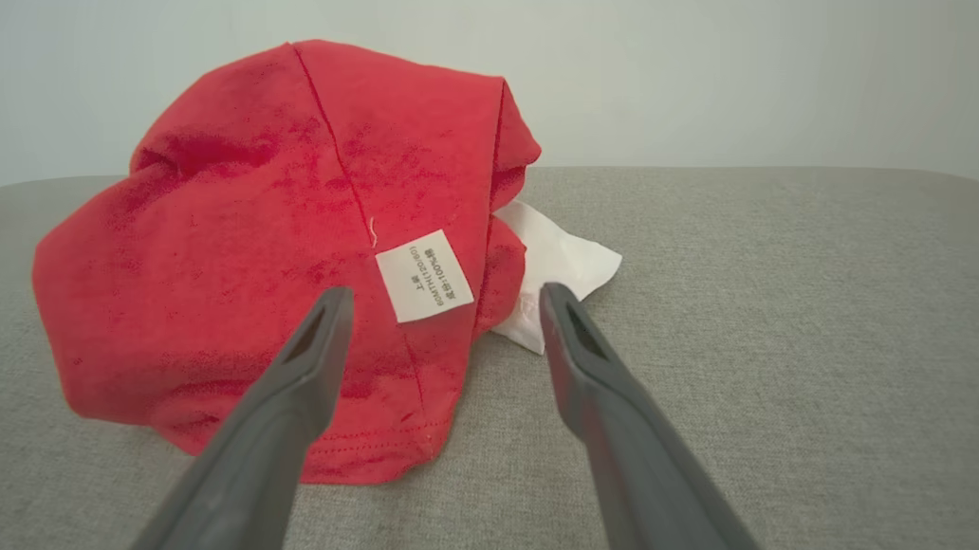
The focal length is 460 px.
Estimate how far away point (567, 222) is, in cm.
31.2
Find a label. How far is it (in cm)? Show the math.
Position in the image: (425, 274)
Endpoints: (409, 242), (437, 314)
Size in the image = sqrt((437 - 409)^2 + (314 - 242)^2) = 77 px
Physical size ≈ 2.6 cm
Distance from the camera = focal length * physical size / size in the image = 460 * 2.6 / 77 = 15.5 cm
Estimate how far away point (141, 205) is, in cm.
18.1
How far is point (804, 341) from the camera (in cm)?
21.0
